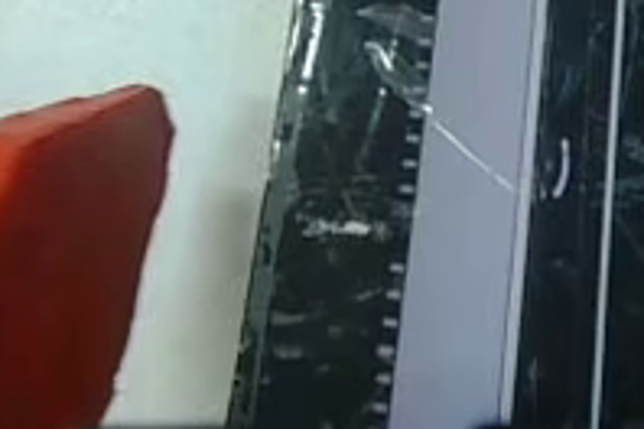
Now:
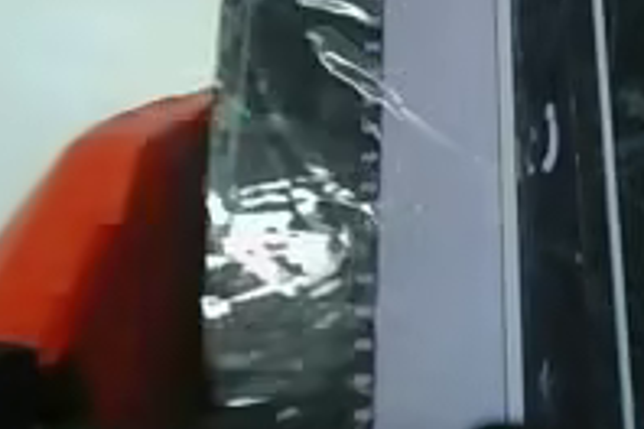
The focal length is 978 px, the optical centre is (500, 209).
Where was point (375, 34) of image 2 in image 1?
moved
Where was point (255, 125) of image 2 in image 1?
moved
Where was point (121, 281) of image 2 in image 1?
on the gripper
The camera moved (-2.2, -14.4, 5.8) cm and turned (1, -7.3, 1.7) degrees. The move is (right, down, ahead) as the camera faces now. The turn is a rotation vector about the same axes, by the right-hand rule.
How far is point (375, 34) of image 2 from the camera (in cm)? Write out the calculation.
In image 1: it moved, so can't triangulate
Depth ≈ 10.7 cm
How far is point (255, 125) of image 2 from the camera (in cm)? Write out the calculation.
In image 1: it moved, so can't triangulate
Depth ≈ 10.4 cm
